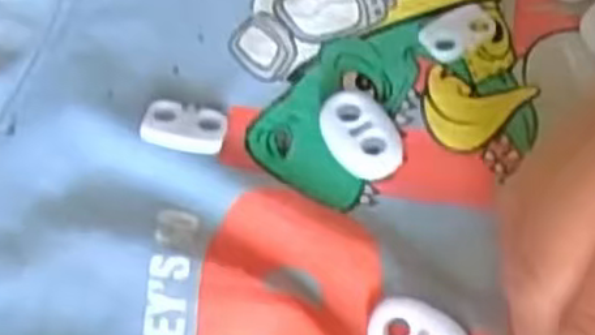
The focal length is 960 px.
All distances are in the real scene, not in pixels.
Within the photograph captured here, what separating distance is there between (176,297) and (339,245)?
0.115 ft

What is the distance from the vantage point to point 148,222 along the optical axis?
0.695 ft

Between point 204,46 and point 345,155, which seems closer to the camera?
point 345,155

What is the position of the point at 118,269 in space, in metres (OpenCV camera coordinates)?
(-0.037, 0.021, 0.207)

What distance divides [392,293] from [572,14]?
0.088 metres

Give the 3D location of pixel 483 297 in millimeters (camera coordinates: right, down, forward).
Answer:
(39, 28, 201)

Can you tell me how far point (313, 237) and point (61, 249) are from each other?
53 mm

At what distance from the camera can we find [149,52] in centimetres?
23.4

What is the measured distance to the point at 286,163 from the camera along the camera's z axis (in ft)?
0.723

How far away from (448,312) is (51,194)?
0.299 feet

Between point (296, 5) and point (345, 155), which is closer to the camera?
point (345, 155)

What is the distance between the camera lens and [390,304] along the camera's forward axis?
0.644ft

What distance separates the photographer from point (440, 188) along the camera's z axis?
0.216 m

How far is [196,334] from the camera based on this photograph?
0.201m

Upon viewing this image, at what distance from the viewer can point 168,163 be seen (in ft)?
0.714

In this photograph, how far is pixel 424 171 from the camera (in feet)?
0.714

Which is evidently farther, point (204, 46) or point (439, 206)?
point (204, 46)

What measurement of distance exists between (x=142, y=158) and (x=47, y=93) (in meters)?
0.029

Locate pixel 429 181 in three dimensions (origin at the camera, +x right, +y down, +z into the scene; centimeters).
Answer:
(3.0, 0.3, 21.7)

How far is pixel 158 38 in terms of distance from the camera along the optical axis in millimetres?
237

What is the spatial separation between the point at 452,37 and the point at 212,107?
6.0cm
